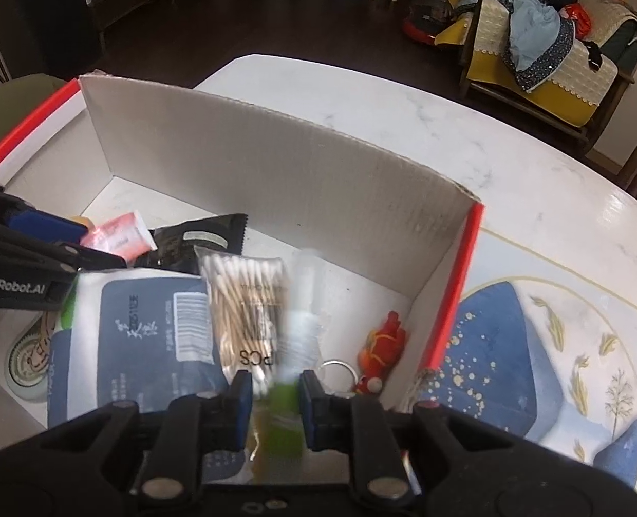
### Which object, the cotton swab bag at x=245, y=309 or the spot at x=76, y=132, has more distance to the camera?
spot at x=76, y=132

### Along the viewing direction, how far away is the blue patterned placemat at x=543, y=350? Measure in mm. Digits only.
255

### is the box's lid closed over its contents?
No, the box is open and you can see inside it.

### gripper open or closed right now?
Open, with a small gap

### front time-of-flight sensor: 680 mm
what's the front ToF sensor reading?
The front time-of-flight sensor reads 680 mm.

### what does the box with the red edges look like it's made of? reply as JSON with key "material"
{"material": "cardboard"}

